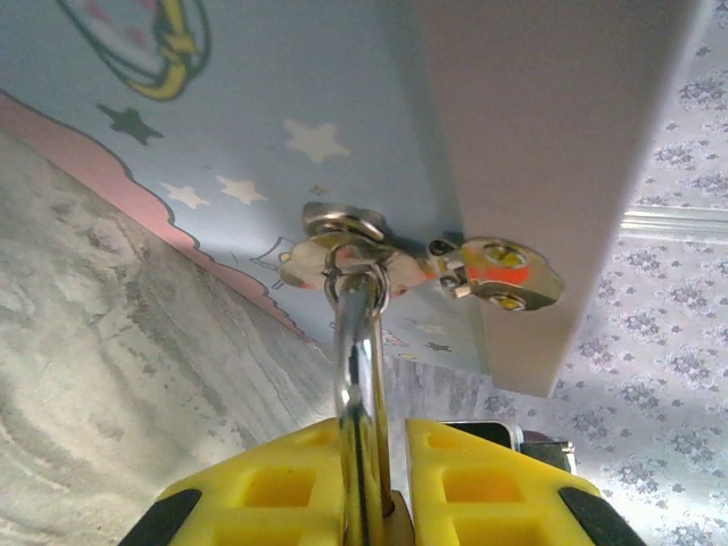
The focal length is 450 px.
Going by depth from the camera, is the spot at (123, 323) the nearer one relative to the spot at (242, 518)?
(A) Yes (B) No
B
I need to know which is nearer the camera, the spot at (691, 192) or the spot at (209, 339).
(A) the spot at (691, 192) (B) the spot at (209, 339)
B
So how far away from us is the spot at (211, 373) in this picture?
(A) 0.05 meters (B) 0.10 meters
B
Could you tell me how far apart the spot at (691, 192) and the spot at (209, 339) really are?
(A) 0.83 meters (B) 0.40 meters
A
